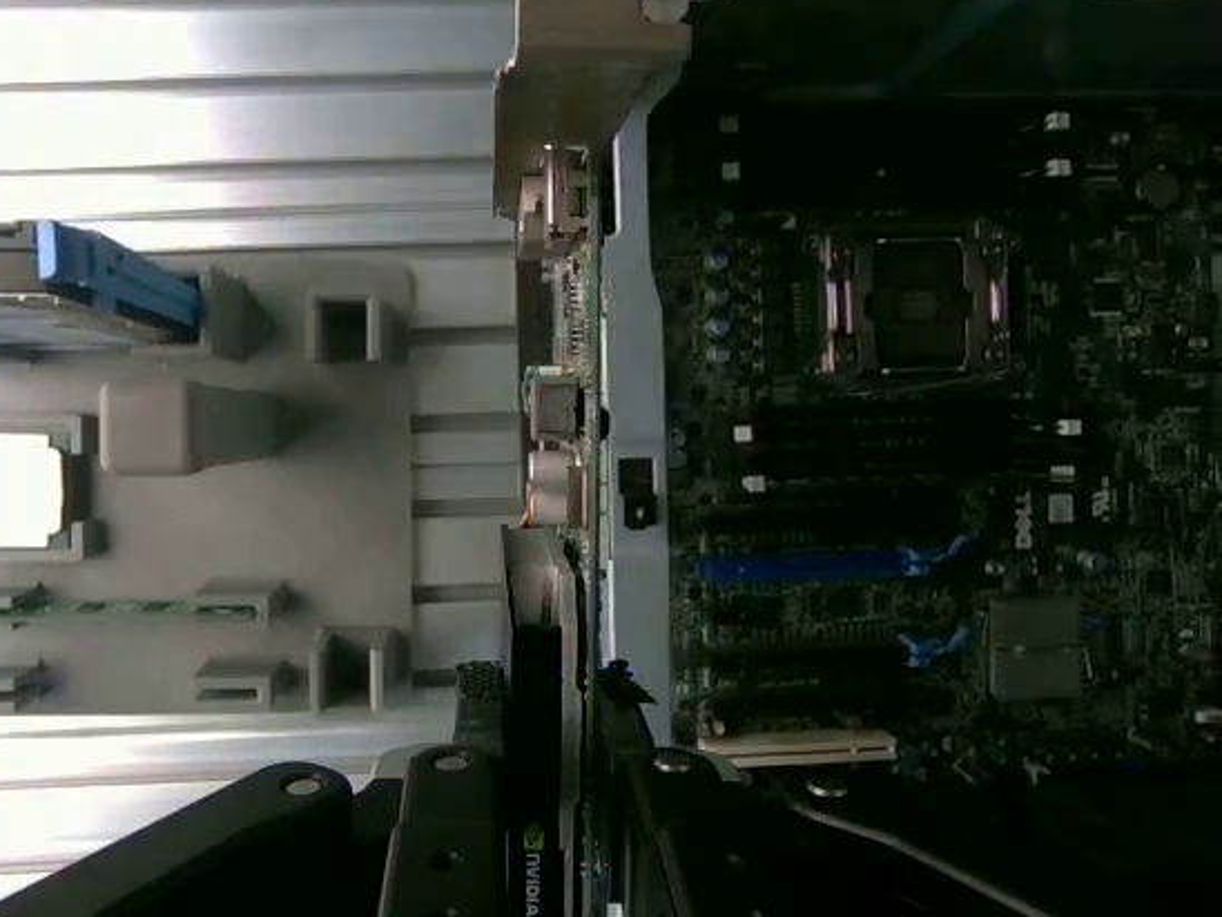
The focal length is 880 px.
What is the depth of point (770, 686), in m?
0.40
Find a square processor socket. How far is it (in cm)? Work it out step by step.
Pixel: (917, 295)
Opposite edges: (825, 302), (1006, 295)
Apparent size = √((1006 − 825)² + (302 − 295)²) = 181 px
Real size ≈ 8.4 cm
Distance = focal length × real size ÷ apparent size = 880 × 8.4 ÷ 181 = 40.8 cm
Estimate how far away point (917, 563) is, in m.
0.39
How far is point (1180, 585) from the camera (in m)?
0.40
